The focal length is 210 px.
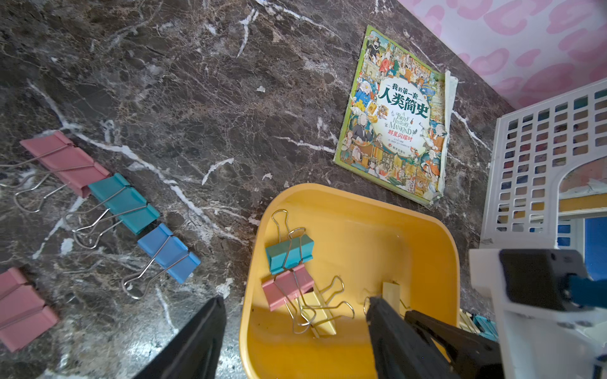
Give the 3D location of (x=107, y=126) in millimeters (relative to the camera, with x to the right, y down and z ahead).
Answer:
(-177, -55, 198)

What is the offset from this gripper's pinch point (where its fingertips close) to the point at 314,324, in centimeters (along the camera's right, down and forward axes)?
(1.9, 8.8, 13.7)

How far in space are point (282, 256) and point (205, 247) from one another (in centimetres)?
7.8

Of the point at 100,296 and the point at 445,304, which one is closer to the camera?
the point at 100,296

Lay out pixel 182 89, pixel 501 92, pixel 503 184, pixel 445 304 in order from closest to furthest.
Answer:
pixel 182 89
pixel 445 304
pixel 503 184
pixel 501 92

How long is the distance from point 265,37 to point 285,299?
0.291m

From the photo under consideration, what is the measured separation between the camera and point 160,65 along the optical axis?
221 mm

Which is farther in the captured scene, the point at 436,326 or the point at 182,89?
the point at 182,89

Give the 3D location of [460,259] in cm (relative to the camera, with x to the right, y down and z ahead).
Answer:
(26.9, 10.8, 34.7)

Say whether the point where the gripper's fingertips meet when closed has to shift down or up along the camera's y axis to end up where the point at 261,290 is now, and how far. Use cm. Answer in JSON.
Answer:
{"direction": "down", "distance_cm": 5.0}

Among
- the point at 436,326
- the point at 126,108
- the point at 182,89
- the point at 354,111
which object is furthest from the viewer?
the point at 354,111

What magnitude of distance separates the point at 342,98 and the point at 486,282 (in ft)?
0.820

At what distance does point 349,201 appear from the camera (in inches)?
8.55

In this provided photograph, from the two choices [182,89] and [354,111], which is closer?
[182,89]

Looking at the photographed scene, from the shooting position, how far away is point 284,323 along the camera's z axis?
0.747ft

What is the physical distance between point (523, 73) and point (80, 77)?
72.1 centimetres

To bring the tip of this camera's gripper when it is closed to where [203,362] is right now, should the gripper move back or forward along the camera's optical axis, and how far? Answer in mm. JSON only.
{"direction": "back", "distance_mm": 21}

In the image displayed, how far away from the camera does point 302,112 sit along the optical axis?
0.904ft

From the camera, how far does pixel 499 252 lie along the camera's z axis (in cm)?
13.0

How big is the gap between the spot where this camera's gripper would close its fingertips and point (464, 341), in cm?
14.0

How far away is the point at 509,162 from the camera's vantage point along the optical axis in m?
0.387

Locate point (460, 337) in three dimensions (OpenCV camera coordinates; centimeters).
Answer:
(12.1, 10.2, 15.5)

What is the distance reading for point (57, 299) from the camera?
0.171m

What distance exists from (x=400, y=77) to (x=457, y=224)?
24.7 cm

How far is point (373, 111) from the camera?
31.5 centimetres

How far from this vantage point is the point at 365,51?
1.070ft

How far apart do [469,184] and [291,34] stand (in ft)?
1.251
